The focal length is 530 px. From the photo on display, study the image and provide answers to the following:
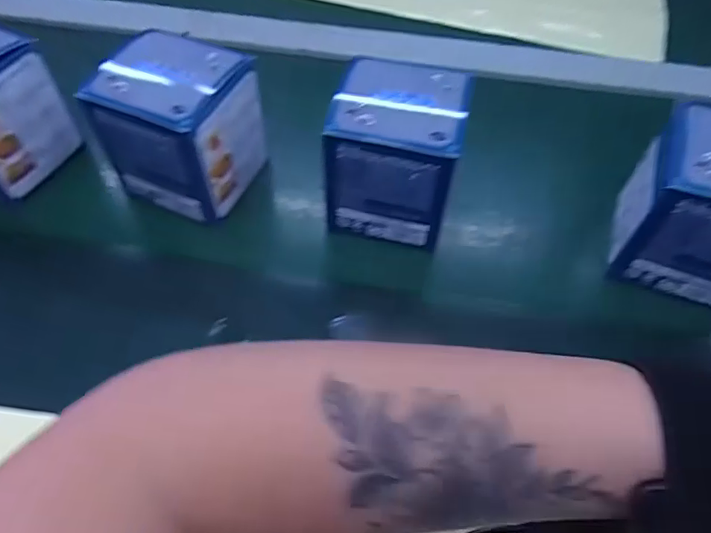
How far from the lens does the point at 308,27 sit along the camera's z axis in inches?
20.42

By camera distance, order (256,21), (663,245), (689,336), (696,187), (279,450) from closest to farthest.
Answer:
(279,450) < (696,187) < (663,245) < (689,336) < (256,21)

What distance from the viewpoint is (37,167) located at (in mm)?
398

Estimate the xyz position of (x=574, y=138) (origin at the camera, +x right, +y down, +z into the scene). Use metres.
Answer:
(0.172, -0.101, 0.417)

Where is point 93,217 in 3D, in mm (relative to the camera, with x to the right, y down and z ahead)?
(-230, -43, 467)

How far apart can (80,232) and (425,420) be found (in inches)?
16.68

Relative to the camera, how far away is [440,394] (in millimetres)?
146

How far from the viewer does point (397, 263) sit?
389mm

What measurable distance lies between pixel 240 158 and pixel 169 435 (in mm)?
267

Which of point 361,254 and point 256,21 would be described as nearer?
point 361,254

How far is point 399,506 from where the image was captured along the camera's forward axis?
0.475ft

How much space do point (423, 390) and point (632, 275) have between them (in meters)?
0.269

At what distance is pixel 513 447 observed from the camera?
14.1cm

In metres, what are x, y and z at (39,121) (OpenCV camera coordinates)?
(-0.230, -0.105, 0.387)

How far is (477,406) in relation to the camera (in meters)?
0.144

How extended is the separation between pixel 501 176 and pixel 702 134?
0.154 m

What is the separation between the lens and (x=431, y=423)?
0.466 feet

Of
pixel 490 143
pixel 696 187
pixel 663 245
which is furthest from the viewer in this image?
pixel 490 143

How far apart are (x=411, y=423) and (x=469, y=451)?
0.67 inches

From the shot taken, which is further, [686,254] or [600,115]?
[600,115]

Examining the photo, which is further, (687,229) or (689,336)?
(689,336)

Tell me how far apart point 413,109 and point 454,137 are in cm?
3.2

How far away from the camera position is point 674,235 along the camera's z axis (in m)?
0.320
